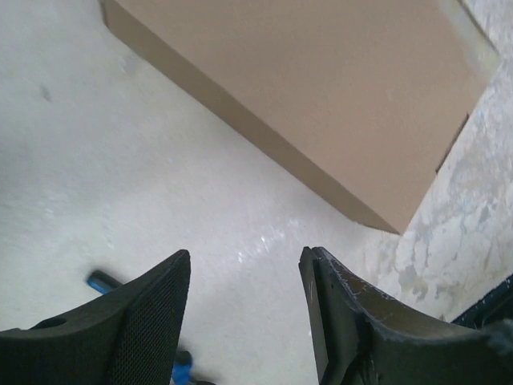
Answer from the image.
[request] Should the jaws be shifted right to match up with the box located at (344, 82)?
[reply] Yes.
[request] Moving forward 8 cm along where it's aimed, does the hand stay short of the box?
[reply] Yes.
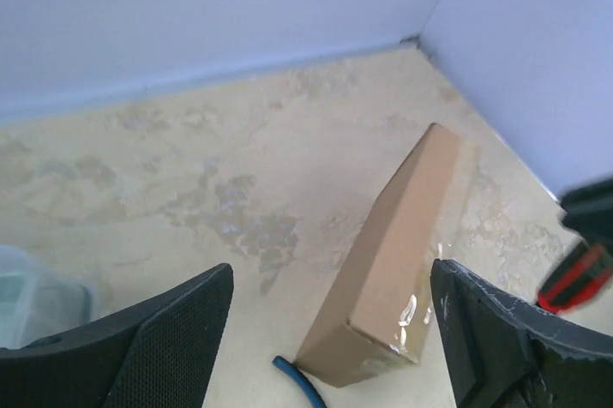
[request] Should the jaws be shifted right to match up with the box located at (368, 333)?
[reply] Yes.
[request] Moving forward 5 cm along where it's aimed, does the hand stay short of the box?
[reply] No.
